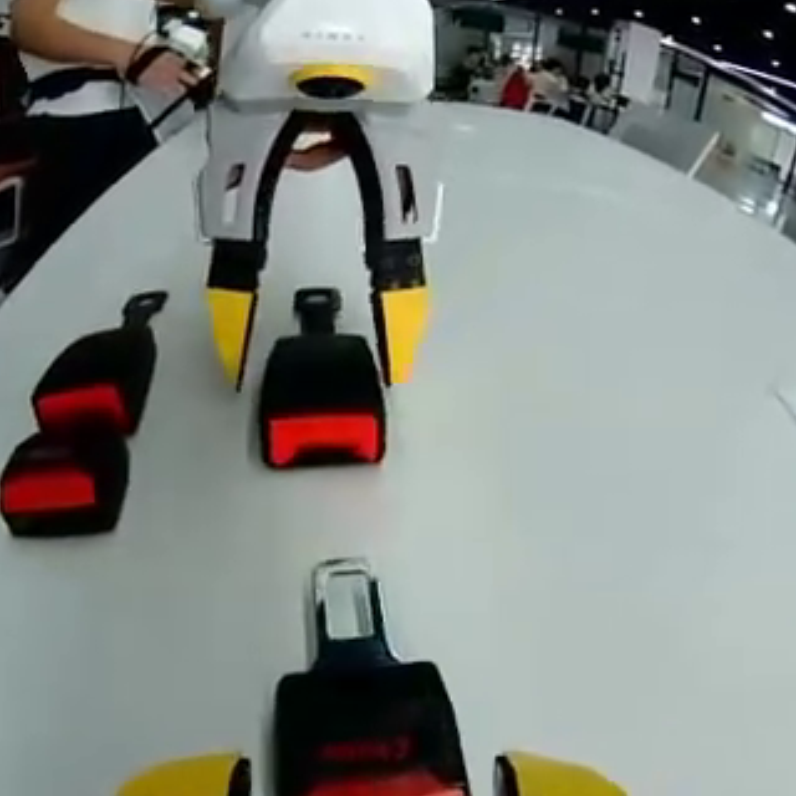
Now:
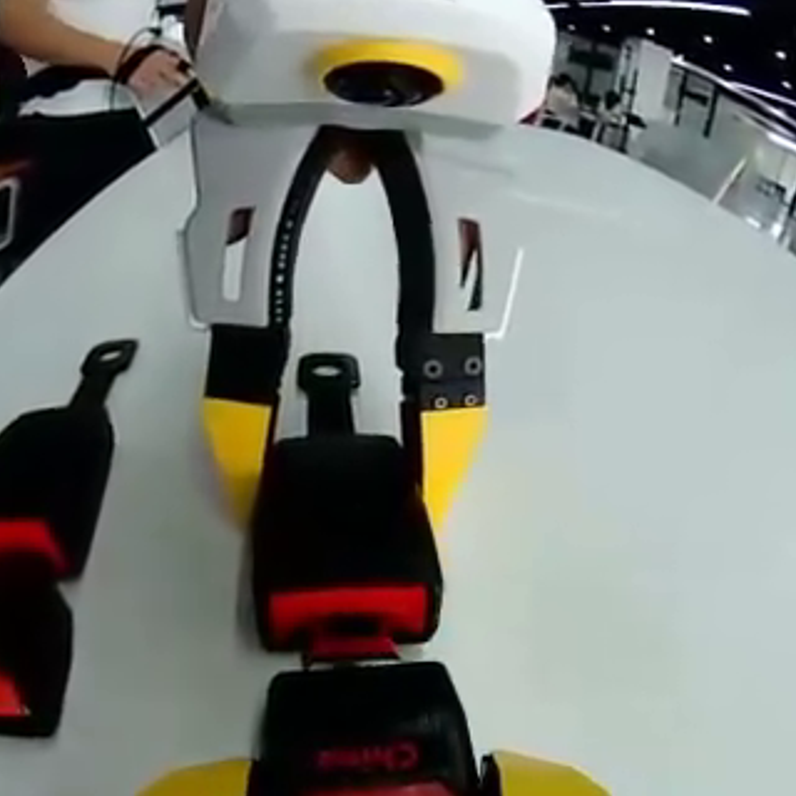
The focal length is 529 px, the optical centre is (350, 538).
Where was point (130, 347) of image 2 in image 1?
[162, 296]
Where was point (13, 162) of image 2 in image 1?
[18, 161]
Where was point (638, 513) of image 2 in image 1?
[560, 391]
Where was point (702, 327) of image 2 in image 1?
[644, 270]
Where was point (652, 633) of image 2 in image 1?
[568, 464]
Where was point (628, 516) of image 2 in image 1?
[551, 392]
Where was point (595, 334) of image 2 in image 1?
[540, 275]
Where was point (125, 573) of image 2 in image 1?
[168, 432]
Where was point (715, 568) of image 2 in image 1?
[628, 429]
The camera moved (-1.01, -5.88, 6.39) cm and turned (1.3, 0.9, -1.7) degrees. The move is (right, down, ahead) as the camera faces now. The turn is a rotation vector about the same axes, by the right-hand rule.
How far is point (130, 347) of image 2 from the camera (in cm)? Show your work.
In image 1: (162, 296)
Lens distortion: too large to triangulate
Depth by eye ≈ 24.9 cm
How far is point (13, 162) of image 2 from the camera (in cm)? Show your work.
In image 1: (18, 161)
Lens distortion: too large to triangulate
Depth by eye ≈ 107.8 cm
